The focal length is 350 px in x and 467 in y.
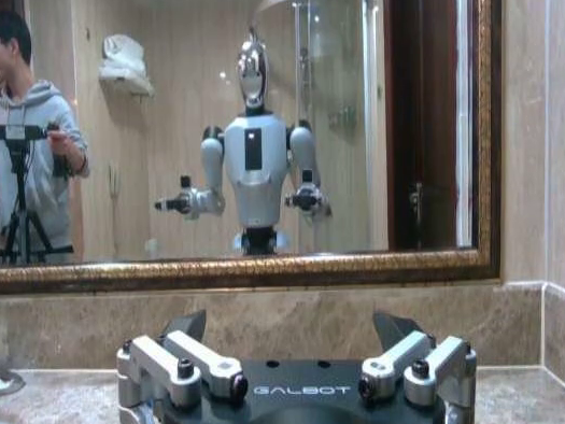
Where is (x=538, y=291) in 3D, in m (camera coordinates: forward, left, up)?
(0.680, -0.491, -0.114)

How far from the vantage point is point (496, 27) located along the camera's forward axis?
65.1cm

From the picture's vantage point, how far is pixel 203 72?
292.0cm

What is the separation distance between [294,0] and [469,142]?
6.221ft

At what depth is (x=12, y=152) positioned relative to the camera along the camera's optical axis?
4.798 feet

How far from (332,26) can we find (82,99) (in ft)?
5.473

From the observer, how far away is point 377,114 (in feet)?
7.160

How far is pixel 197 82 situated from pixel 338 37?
1.216 m

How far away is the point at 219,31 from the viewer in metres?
2.903

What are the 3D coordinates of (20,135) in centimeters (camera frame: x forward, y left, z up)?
(145.4, 112.2, 24.8)

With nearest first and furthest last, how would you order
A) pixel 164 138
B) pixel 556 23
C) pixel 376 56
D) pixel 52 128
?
pixel 556 23
pixel 52 128
pixel 376 56
pixel 164 138

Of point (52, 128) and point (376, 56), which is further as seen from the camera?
point (376, 56)

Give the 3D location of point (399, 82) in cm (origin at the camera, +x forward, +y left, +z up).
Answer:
(168.0, -56.1, 46.6)

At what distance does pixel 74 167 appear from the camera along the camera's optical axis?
1539 mm

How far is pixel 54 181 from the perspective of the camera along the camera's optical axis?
1.549 metres

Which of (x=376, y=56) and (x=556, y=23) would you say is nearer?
(x=556, y=23)

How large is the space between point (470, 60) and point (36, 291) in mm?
963

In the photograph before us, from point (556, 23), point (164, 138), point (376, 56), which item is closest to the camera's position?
point (556, 23)

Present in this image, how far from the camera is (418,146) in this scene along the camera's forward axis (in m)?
1.637

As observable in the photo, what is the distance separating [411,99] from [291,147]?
62.0 centimetres

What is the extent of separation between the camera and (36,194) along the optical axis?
150.9cm

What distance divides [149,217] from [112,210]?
415mm

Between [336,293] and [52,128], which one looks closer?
[336,293]
